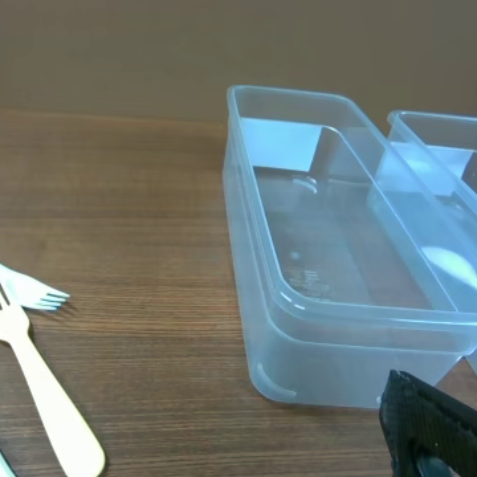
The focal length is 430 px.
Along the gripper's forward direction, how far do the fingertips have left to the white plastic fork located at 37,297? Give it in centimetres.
19.7cm

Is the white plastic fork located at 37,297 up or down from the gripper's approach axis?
down

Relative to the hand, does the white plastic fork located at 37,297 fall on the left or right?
left

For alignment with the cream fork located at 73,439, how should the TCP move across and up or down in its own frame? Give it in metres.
left: 0.058m; down: 0.134m

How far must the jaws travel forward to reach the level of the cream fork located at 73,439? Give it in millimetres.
95mm

